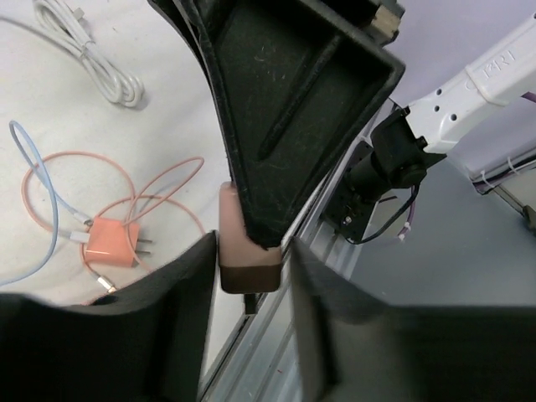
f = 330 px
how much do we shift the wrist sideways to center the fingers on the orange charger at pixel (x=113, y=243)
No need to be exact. left by 141 millimeters
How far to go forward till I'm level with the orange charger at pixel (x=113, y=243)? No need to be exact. 85 millimeters
